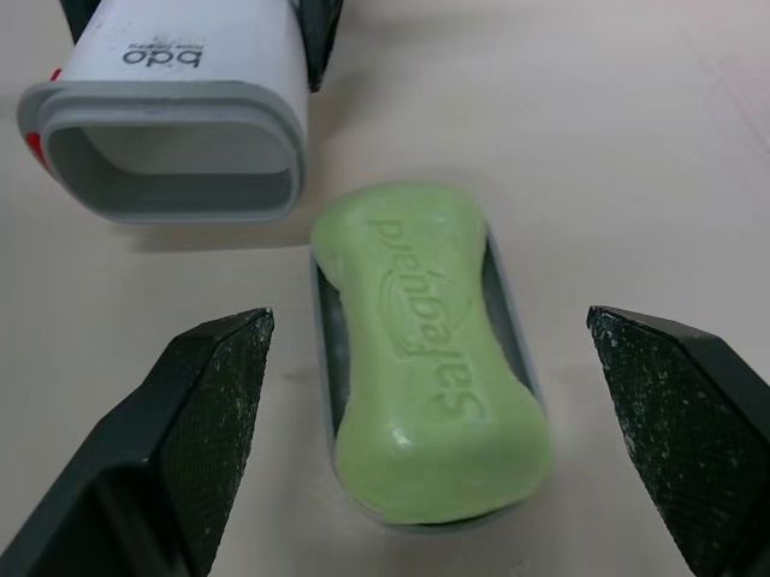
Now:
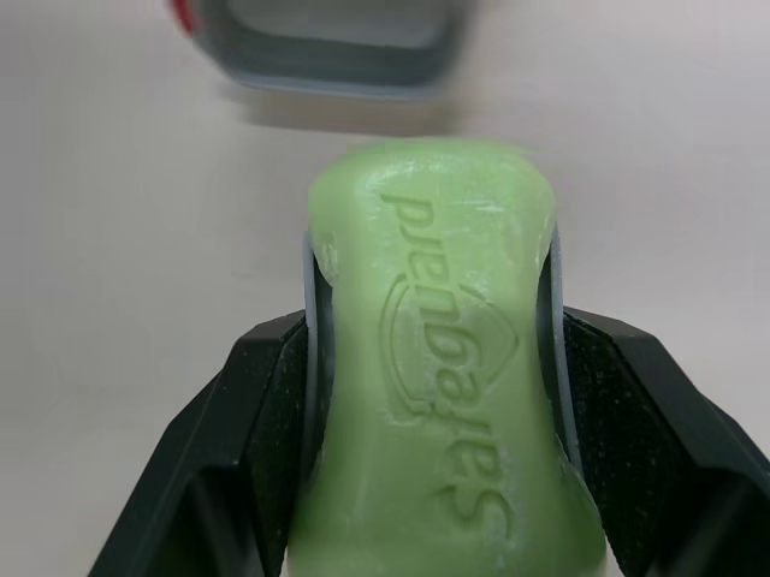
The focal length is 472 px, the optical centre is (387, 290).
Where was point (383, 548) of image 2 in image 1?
moved
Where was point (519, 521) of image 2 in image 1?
moved
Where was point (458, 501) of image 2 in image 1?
moved
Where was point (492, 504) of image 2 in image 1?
moved
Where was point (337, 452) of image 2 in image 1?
moved
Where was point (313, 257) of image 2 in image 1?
on the gripper
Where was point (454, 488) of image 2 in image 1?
moved
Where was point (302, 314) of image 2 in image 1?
on the gripper
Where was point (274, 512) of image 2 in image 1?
on the gripper
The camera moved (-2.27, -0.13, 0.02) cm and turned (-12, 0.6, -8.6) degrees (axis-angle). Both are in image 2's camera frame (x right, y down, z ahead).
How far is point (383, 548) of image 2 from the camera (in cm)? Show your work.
Same point in image 1: it moved, so can't triangulate
Estimated depth: about 6.5 cm
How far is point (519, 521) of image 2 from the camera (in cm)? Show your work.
Same point in image 1: it moved, so can't triangulate
Estimated depth: about 6.6 cm
